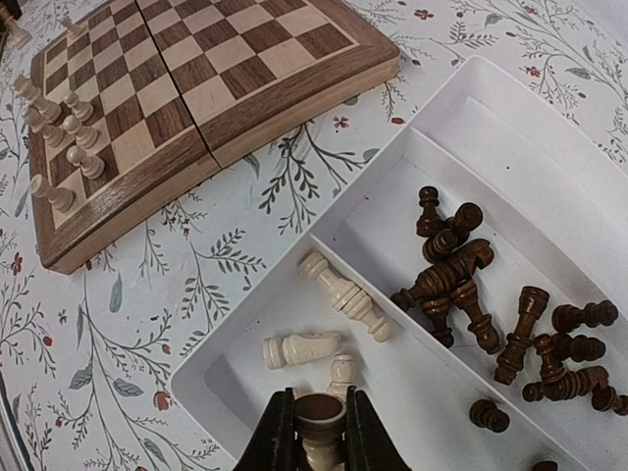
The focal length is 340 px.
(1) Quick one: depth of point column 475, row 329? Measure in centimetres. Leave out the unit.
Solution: 15.5
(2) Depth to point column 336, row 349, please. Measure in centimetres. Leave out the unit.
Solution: 15.9
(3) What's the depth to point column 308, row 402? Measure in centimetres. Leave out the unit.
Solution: 8.5
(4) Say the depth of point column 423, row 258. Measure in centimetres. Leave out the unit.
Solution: 17.8
